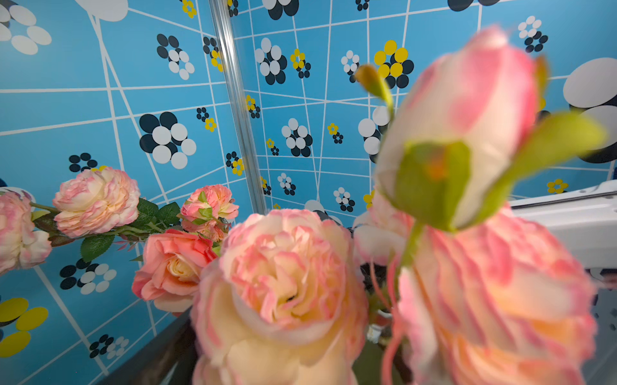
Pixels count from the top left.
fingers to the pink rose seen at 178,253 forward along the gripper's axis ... 3.2 in
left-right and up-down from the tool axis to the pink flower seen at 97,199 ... left by 9.7 in; down by 1.5 in
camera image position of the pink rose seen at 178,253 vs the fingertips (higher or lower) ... higher
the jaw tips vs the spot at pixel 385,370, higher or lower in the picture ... higher
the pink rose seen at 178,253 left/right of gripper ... left
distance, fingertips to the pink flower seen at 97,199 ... 11.3 in
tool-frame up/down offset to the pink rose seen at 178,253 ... down by 2.0 in
